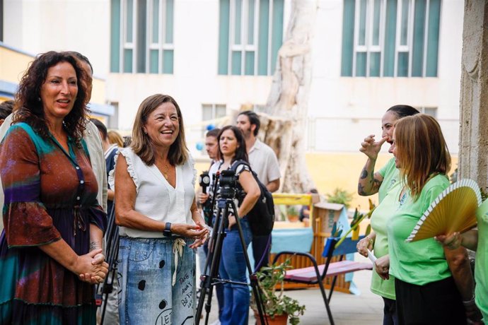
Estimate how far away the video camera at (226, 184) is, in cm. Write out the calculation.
Endpoints: (228, 170), (228, 198)
Physical span: about 21.2 cm
Span in the image = 198 - 170 = 28 px
Focal length: about 630 px
Depth = focal length * physical span / span in the image = 630 * 21.2 / 28 = 477.0 cm
